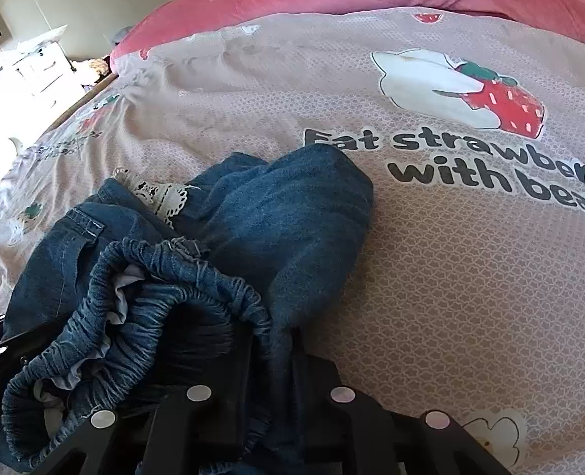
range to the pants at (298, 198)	4.6 in
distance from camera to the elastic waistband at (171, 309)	4.0 in
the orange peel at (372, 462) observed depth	Orange peel not visible
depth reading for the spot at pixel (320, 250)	4.2 in
